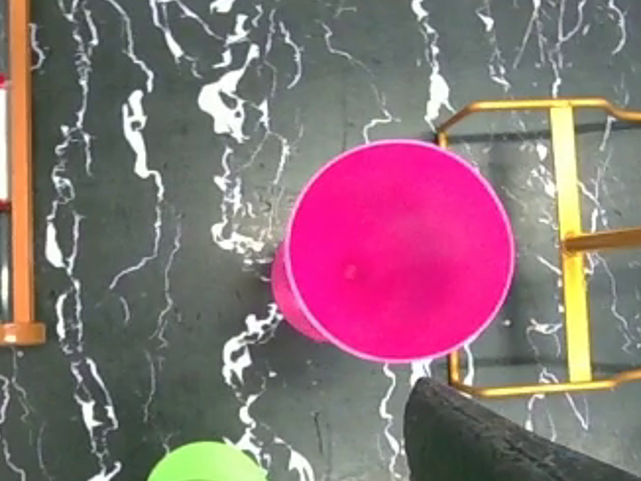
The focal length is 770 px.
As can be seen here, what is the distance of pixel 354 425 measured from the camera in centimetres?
44.7

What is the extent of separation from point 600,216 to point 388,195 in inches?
7.56

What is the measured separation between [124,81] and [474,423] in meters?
0.38

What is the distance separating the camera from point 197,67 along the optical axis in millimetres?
459

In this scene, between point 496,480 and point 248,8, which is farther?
point 248,8

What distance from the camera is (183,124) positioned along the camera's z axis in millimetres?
454

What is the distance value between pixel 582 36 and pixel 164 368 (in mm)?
312

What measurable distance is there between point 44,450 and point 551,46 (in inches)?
14.94

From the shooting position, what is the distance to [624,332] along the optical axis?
47.3 centimetres

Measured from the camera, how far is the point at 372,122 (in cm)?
46.9

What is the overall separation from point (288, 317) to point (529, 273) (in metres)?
0.14

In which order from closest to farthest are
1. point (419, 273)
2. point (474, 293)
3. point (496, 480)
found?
point (496, 480) < point (474, 293) < point (419, 273)

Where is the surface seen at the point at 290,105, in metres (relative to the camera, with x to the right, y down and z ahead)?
(-0.019, -0.079, 0.464)

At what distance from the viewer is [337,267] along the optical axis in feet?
1.30

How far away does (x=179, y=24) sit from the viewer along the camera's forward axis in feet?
1.51

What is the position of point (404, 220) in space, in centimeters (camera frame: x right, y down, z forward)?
(3.6, -0.8, 35.7)

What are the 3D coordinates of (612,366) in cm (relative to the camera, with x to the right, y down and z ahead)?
(16.4, 7.3, 47.0)

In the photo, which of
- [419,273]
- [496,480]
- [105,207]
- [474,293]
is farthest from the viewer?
[105,207]

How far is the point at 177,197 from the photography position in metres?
0.45

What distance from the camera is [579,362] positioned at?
1.380ft

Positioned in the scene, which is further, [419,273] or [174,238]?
[174,238]

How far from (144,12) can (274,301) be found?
189mm

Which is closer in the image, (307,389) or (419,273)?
(419,273)
